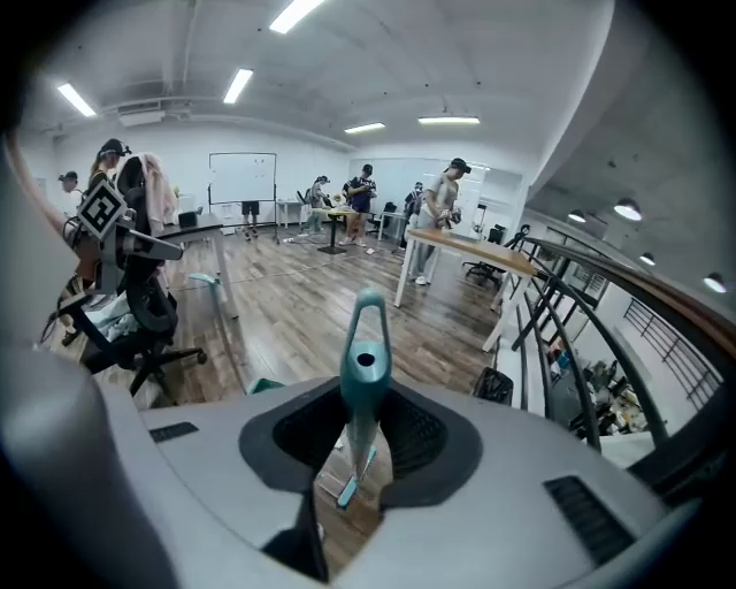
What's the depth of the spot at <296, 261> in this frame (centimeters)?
246.9 cm
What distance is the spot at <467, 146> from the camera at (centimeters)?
309.6 cm
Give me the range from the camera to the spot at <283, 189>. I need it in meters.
4.317 m
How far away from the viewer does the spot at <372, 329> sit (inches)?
54.6 in
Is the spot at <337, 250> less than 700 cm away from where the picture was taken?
Yes
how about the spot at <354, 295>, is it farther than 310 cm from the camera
No
